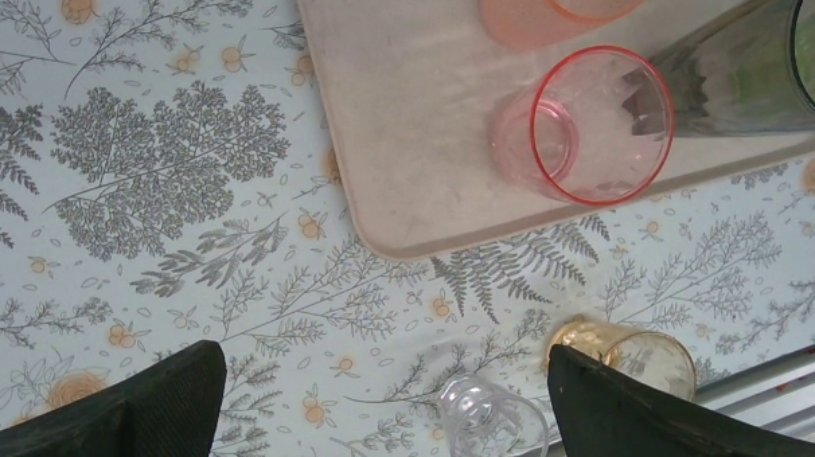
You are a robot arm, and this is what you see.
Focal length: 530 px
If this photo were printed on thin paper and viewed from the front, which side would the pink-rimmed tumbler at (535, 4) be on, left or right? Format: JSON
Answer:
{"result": "right"}
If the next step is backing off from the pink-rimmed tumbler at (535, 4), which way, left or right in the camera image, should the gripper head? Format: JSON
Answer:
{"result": "left"}
